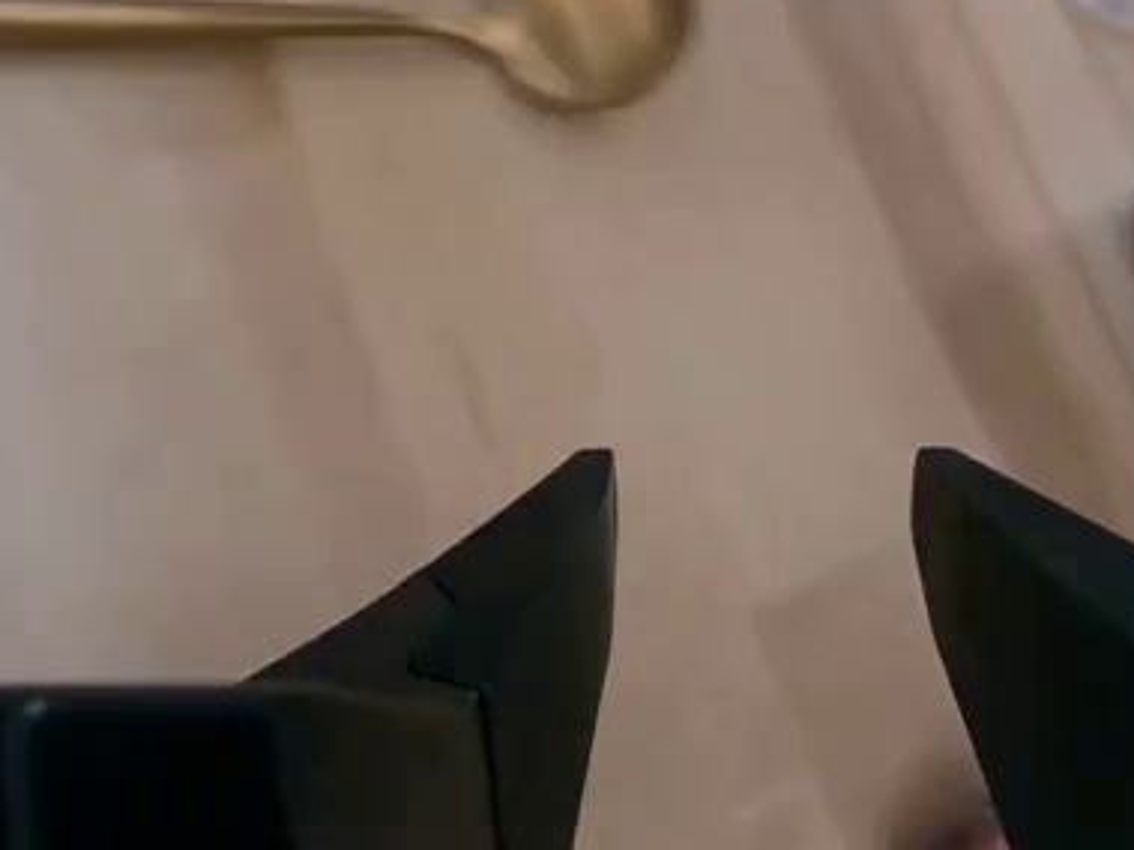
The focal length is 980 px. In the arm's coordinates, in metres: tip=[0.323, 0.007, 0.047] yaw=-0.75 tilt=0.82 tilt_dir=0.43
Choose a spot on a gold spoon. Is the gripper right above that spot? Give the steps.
Gold spoon: pixel (549, 19)
Spot straight below the gripper: (614, 550)
Error right in the image: about -0.020 m
Error up in the image: about 0.091 m
Image right, in the arm's axes = (cos(yaw), sin(yaw)) = (cos(-0.75), sin(-0.75)) = (0.732, -0.682)
Image up, in the arm's axes = (-sin(yaw), cos(yaw)) = (0.682, 0.732)
Move = error right * image right + error up * image up = -0.020 * (0.732, -0.682) + 0.091 * (0.682, 0.732) = (0.047, 0.080) m
Target = tip + move = (0.323, 0.007) + (0.047, 0.080) = (0.370, 0.087) m
Length of the move = sqrt(0.047^2 + 0.080^2) = 0.093 m
Lined up (within 0.02 m)? 0.093 >= 0.02, so no
